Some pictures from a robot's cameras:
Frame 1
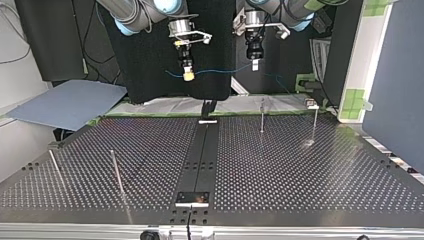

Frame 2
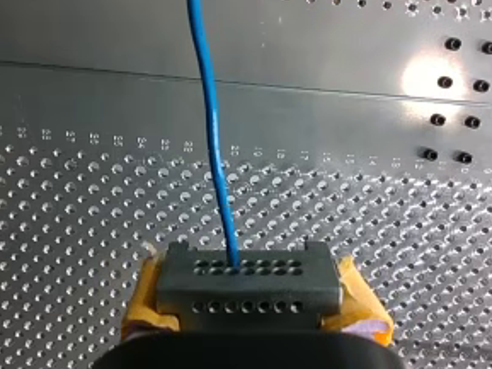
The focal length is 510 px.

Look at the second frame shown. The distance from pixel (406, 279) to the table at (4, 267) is 372 millimeters.
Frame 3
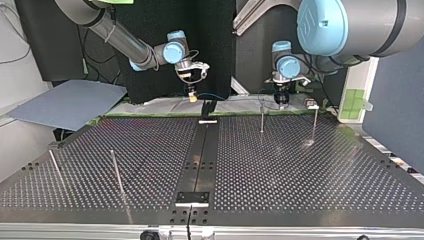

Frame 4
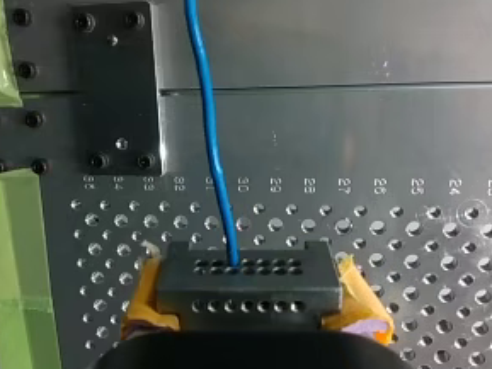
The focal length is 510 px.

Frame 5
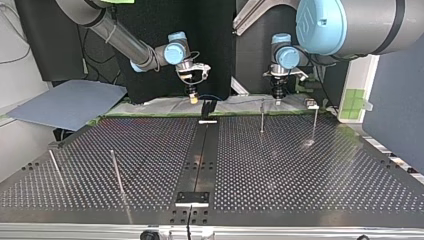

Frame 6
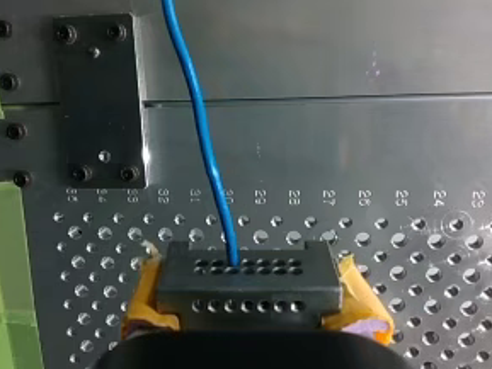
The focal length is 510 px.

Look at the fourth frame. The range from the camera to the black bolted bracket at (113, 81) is 305 millimeters.
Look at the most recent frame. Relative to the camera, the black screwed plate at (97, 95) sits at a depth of 302 millimeters.
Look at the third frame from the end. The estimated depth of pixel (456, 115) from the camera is 281 millimeters.
